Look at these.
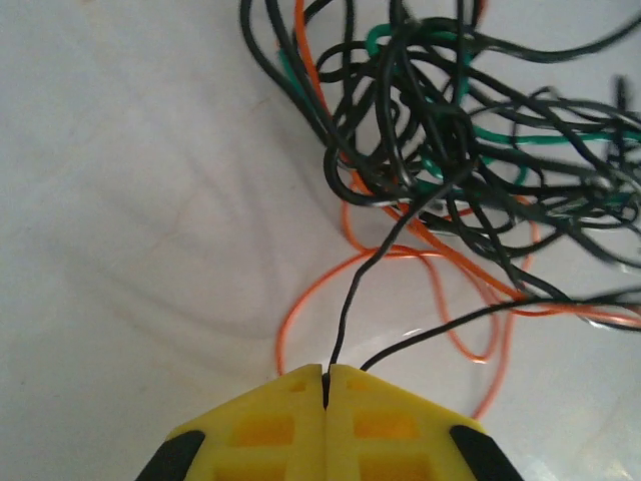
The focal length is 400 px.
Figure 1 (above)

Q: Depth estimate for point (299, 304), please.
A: approx. 11.5 cm
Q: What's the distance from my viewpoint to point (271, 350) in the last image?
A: approx. 11.2 cm
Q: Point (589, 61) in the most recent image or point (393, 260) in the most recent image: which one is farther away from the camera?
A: point (589, 61) in the most recent image
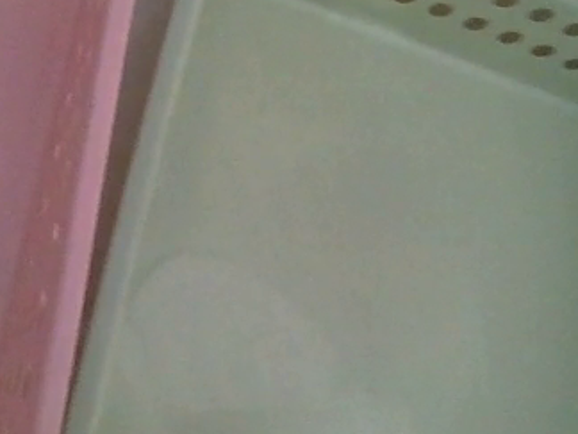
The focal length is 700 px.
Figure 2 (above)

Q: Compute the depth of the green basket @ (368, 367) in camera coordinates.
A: approx. 23.9 cm
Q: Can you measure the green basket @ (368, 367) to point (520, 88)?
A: approx. 13.0 cm
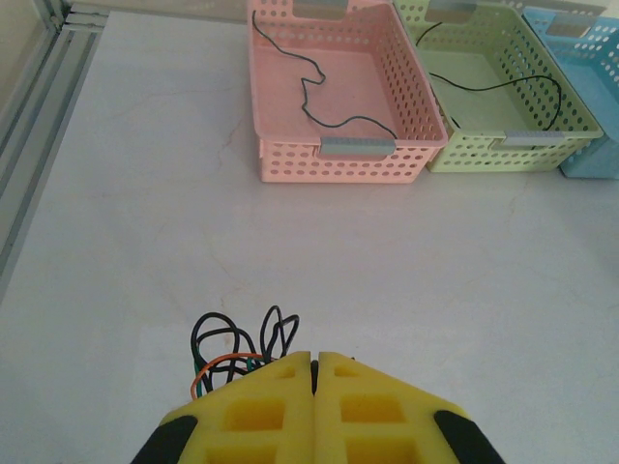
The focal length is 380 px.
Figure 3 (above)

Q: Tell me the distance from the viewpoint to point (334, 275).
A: approx. 39.6 cm
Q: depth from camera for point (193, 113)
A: approx. 48.7 cm
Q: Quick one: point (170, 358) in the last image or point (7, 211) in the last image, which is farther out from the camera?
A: point (7, 211) in the last image
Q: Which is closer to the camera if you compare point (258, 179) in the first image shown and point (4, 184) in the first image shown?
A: point (4, 184) in the first image shown
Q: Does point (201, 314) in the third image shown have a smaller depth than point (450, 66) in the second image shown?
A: no
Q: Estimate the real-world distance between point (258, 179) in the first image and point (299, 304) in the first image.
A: approx. 3.8 cm
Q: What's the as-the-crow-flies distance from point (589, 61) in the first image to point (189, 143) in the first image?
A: approx. 17.6 cm
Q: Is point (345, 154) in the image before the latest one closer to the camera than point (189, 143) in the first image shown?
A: no
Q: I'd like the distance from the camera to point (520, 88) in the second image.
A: approx. 29.2 cm
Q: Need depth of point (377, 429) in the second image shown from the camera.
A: approx. 23.6 cm
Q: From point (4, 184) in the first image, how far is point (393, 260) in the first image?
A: approx. 10.4 cm
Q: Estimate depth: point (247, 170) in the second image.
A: approx. 24.0 cm
